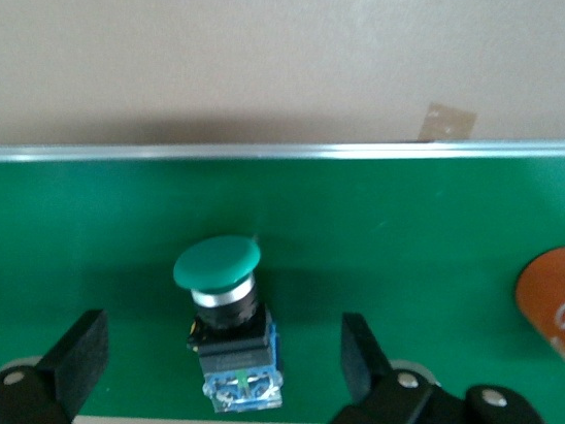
(1) If the image is cropped to the columns between its left edge and the orange cylinder at [547, 290]'s center, is the green-capped button at [213, 264]'s center inside the crop?
1: no
2: yes
Solution: 2
(2) If the orange cylinder at [547, 290] stays put and the green-capped button at [213, 264] is nudged sideways toward it, is the green-capped button at [213, 264] nudged right or left?
1: right
2: left
Solution: 1
